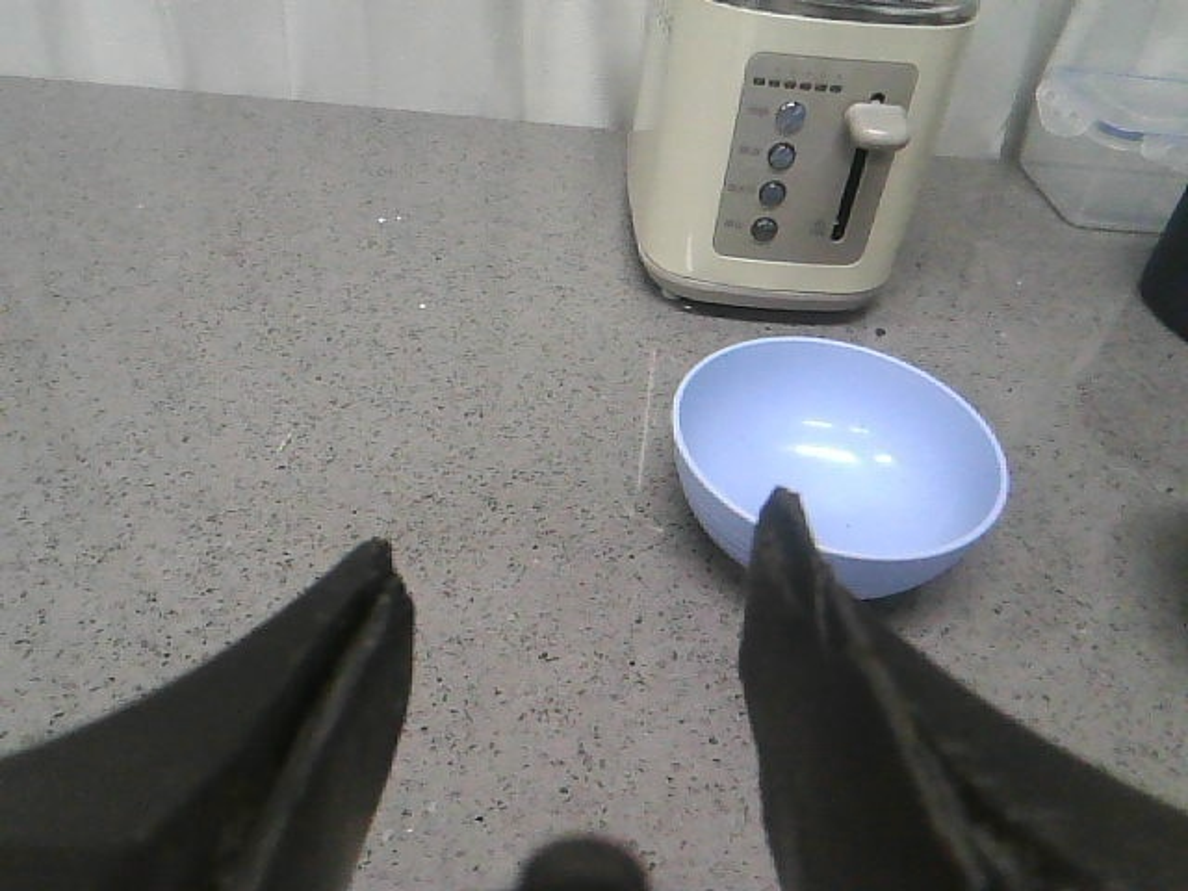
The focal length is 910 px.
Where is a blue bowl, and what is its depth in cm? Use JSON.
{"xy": [893, 463], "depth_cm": 41.0}
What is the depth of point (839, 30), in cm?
41.8
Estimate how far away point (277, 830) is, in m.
0.076
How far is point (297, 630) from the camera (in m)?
0.089
